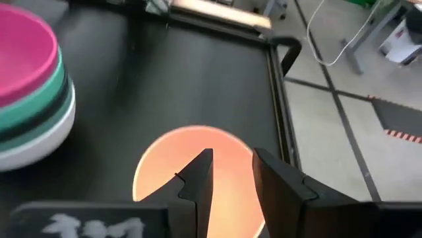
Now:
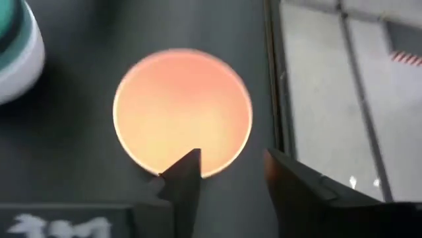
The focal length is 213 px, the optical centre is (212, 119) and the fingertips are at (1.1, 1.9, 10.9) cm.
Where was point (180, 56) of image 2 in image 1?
[197, 129]
